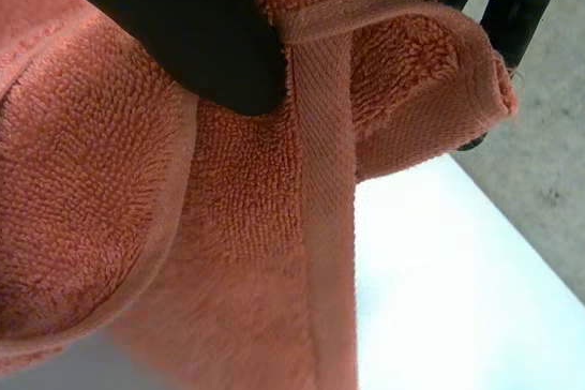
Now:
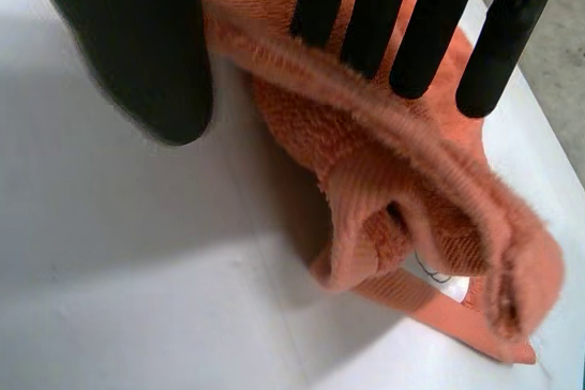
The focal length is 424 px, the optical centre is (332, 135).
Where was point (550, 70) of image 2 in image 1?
[530, 212]
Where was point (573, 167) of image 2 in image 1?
[582, 301]
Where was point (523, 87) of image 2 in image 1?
[511, 235]
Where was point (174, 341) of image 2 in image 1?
out of view
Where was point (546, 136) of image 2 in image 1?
[546, 281]
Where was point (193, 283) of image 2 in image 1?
out of view
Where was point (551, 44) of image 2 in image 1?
[524, 189]
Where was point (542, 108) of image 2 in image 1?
[535, 248]
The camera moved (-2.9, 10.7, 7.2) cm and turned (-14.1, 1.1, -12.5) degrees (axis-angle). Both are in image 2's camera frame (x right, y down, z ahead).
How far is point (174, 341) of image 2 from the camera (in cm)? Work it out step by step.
Match in image 1: out of view, so can't triangulate
Depth: about 10.4 cm
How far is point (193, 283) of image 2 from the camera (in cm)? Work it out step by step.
Match in image 1: out of view, so can't triangulate
Depth: about 11.4 cm
